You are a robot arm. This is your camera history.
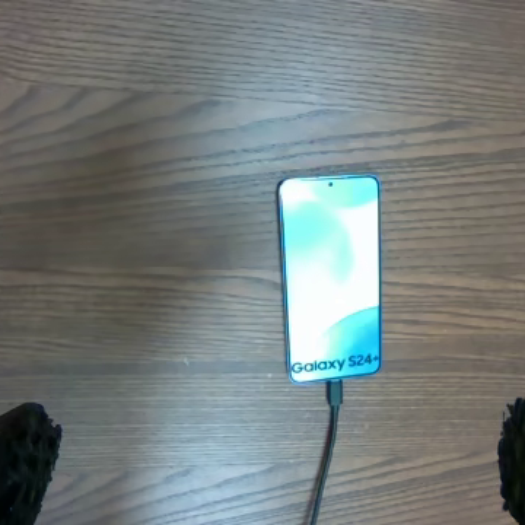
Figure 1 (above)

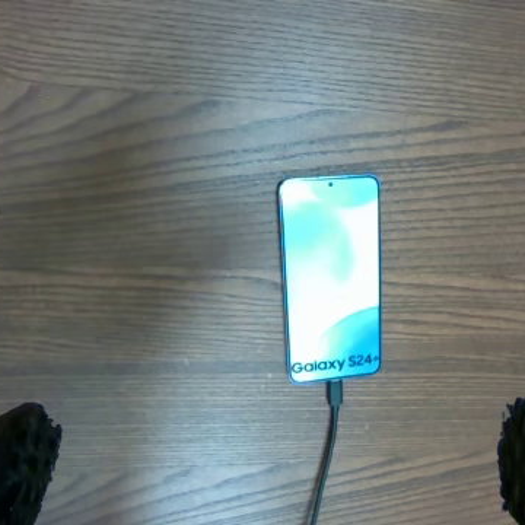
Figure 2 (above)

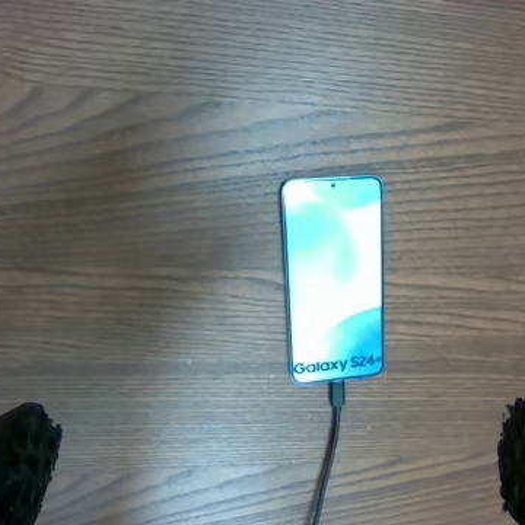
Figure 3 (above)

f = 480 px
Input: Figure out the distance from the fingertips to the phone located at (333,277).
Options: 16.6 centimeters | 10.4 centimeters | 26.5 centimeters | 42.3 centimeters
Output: 26.5 centimeters
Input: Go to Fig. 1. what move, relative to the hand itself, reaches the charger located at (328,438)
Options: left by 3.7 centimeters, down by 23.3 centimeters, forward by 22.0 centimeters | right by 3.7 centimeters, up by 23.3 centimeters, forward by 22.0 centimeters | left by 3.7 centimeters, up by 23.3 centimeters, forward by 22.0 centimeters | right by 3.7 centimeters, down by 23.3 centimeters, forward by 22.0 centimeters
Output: right by 3.7 centimeters, down by 23.3 centimeters, forward by 22.0 centimeters
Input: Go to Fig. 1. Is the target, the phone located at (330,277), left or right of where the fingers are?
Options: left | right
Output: right
